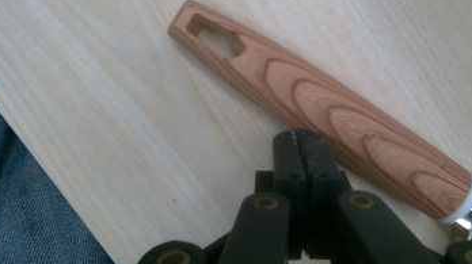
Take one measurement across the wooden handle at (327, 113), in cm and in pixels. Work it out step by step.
Real size ≈ 12.7 cm
Opposite edges: (179, 11), (468, 210)
Apparent size = √((468 - 179)² + (210 - 11)²) = 351 px
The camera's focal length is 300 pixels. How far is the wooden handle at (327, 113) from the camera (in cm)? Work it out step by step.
Depth = focal length × real size / apparent size = 300 × 12.7 / 351 = 10.9 cm
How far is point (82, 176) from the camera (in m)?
0.124
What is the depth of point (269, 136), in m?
0.122
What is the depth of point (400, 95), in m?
0.119
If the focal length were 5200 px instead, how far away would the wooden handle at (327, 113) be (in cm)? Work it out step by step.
Depth = focal length × real size / apparent size = 5200 × 12.7 / 351 = 188.1 cm
